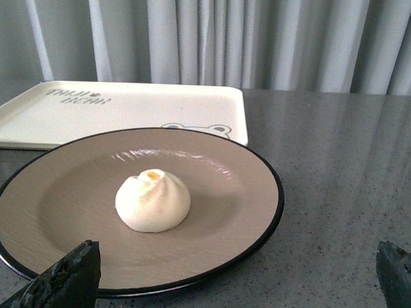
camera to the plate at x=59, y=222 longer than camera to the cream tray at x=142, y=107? Nope
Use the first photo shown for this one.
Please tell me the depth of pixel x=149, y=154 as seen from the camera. 35.6 centimetres
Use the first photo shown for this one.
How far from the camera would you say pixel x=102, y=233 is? 26.6 centimetres
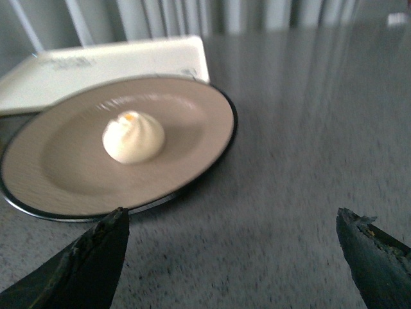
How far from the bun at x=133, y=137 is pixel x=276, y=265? 15.8 centimetres
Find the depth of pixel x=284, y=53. 51.1 centimetres
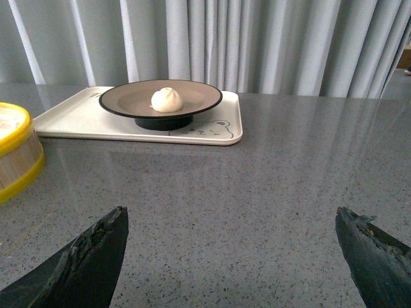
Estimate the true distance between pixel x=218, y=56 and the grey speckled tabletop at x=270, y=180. 42.6 centimetres
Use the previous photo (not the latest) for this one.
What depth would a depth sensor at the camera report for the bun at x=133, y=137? 23.2 centimetres
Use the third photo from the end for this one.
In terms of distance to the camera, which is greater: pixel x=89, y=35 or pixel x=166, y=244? Pixel x=89, y=35
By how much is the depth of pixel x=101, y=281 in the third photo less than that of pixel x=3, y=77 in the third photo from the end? 66.6 centimetres
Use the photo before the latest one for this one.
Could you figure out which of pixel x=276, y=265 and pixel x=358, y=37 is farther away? Pixel x=358, y=37
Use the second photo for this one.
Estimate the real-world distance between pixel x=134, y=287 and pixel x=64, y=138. 18.0 centimetres
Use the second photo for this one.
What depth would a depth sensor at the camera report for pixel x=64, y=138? 27.6 centimetres
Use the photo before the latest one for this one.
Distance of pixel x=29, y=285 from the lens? 6.0 centimetres
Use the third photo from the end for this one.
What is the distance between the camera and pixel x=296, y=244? 28.6 centimetres
